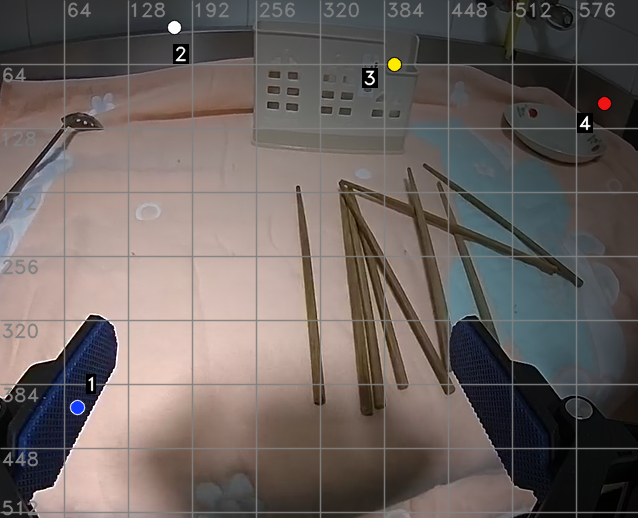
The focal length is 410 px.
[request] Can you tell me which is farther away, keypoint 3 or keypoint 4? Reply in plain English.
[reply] Keypoint 4.
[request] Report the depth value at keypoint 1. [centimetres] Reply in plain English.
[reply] 8cm, roughly.
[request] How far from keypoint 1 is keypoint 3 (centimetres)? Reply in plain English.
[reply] About 50cm apart.
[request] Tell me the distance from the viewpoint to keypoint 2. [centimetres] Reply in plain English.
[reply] Keypoint 2 sits about 49cm away.
